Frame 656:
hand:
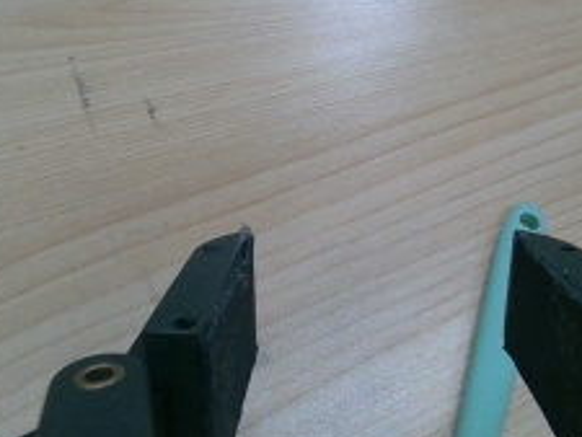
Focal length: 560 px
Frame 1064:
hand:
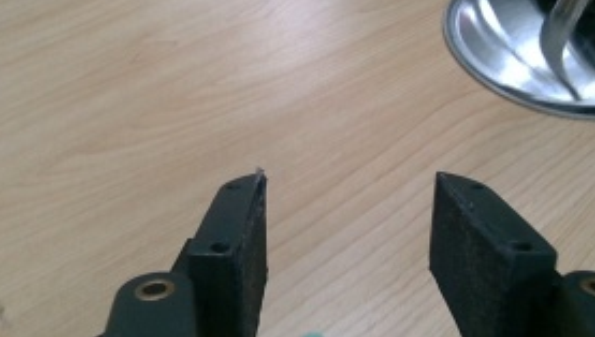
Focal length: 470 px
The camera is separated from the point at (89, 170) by 24.9cm.
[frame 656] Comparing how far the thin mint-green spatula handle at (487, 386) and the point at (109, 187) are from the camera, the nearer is the thin mint-green spatula handle at (487, 386).
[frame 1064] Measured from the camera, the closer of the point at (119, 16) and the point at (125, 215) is the point at (125, 215).
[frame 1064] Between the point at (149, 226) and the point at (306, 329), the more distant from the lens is the point at (149, 226).
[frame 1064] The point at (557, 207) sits 22.7cm from the camera.
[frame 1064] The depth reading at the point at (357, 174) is 24.3cm.
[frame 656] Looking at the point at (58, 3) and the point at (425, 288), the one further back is the point at (58, 3).
